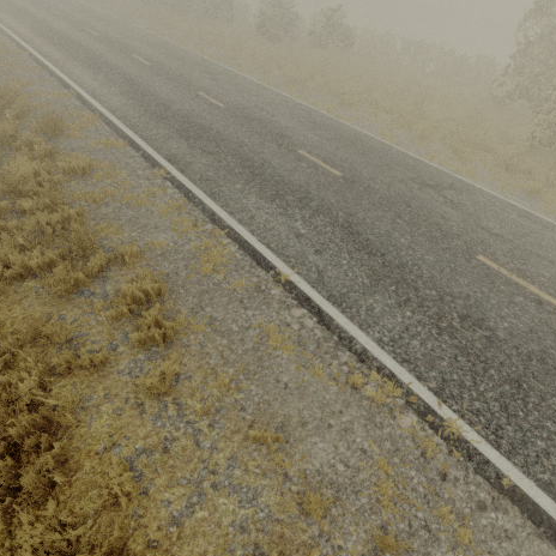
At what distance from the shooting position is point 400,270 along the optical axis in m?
7.15

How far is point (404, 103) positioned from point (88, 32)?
16.6 metres

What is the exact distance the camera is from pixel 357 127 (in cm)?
1396

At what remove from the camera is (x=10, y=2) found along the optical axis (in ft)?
80.0

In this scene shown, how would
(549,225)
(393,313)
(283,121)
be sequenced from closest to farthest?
(393,313), (549,225), (283,121)

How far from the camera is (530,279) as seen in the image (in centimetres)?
723

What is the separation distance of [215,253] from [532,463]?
5701 mm

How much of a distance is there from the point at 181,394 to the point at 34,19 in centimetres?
2541

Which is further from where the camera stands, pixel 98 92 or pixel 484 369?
pixel 98 92

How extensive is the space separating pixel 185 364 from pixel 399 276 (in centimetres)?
407

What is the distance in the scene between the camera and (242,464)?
14.8ft

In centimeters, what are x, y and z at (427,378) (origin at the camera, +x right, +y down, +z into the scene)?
(214, 143, 539)

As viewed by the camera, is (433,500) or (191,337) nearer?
(433,500)

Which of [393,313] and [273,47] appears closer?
[393,313]

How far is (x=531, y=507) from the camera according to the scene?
4.23 metres

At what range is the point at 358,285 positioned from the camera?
675cm

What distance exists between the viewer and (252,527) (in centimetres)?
402

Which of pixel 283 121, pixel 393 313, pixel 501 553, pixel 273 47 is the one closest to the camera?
pixel 501 553

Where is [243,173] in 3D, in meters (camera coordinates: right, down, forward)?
(-0.83, -2.65, 9.67)

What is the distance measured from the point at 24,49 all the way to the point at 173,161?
12.8 meters

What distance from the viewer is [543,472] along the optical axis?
4465 mm

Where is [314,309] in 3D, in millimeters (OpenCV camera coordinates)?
(626, 523, 6373)

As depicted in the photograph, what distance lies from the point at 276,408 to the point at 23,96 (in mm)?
12158
